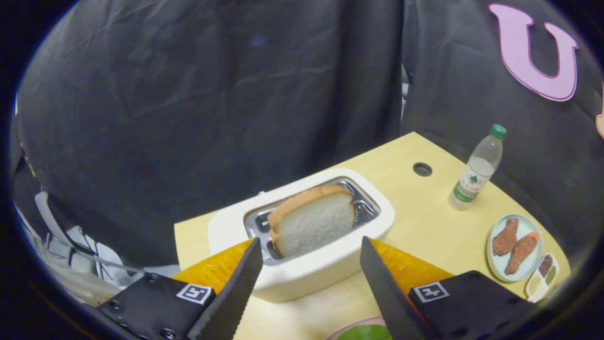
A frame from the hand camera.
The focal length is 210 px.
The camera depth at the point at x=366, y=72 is 55.6 centimetres.
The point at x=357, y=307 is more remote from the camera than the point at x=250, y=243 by 11.4 centimetres.
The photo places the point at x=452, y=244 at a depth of 30.8 centimetres.
